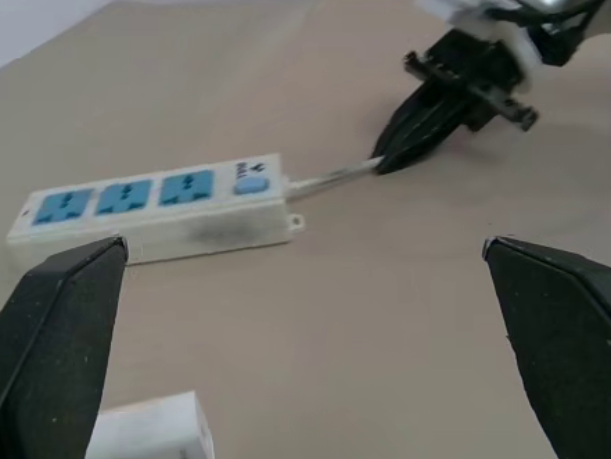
If you measured straight from pixel [579, 289] to pixel [40, 319] with a ruler, what would you get? Tell me briefly.
approx 7.1 cm

How far does the camera sit from the charger at [150, 449]? Tell me briefly.
Maybe 19.1 cm.

Quick sanity check: the strip at [150, 207] more than 20 cm out from the camera? Answer yes or no.
Yes.

distance camera pixel [107, 228]
Answer in a sentence.
I'd estimate 31.0 cm.

Which of pixel [40, 319] and pixel [132, 436] is at the greater distance from the camera? Answer in a sentence.
It's pixel [132, 436].

How far is it from the strip at [150, 207] over to the charger at [150, 449]? Answer in a sentence.
It comes to 16.1 cm.

Please give distance of pixel [132, 436] from pixel [599, 412]. Answer in a sentence.
The distance is about 16.6 cm.

Could you estimate how far pixel [579, 289] is from the camera? Tell me briefly.
Roughly 7.8 cm.

